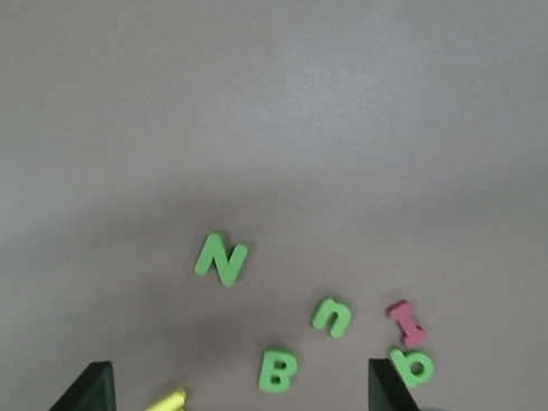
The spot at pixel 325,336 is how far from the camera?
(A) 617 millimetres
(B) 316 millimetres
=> (B) 316 millimetres
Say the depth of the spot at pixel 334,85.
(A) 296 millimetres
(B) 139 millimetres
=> (A) 296 millimetres
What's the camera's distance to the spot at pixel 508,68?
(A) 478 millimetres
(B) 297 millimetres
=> (B) 297 millimetres
